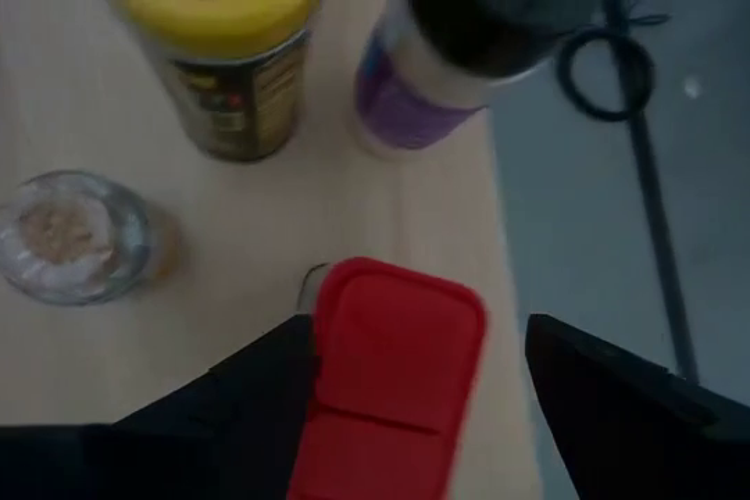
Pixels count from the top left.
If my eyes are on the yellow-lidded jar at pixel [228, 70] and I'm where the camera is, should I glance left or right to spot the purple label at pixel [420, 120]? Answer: Right.
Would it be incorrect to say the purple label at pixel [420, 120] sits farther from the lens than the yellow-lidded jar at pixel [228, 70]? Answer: No.
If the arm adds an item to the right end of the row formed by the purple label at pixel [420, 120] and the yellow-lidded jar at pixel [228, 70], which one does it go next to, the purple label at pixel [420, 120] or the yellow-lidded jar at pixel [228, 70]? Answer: The purple label.
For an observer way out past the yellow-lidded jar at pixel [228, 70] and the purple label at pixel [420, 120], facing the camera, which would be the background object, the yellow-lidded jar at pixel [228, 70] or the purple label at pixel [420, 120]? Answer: The yellow-lidded jar.
